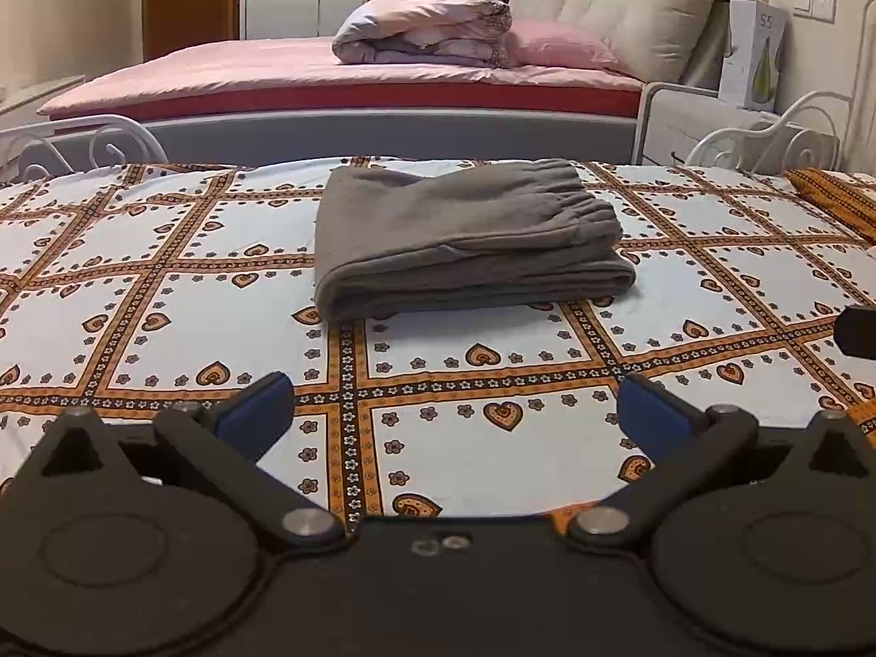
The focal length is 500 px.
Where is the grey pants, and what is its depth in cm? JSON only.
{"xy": [469, 238], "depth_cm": 39.3}
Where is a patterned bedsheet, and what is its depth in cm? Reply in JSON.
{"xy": [133, 289], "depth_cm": 40.4}
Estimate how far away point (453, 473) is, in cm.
27.0
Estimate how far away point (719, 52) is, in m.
1.332
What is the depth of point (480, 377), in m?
0.345
